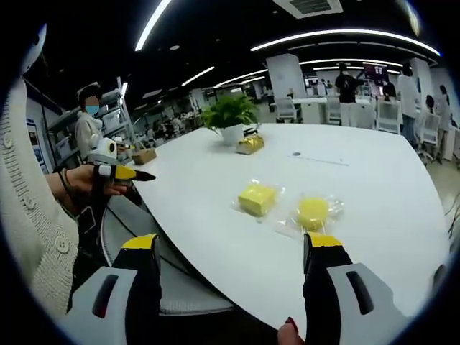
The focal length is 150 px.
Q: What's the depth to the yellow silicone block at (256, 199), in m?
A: 0.391
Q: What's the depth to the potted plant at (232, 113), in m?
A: 0.873
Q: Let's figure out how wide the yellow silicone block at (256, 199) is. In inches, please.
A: 3.7
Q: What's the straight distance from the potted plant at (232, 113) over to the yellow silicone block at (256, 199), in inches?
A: 25.3
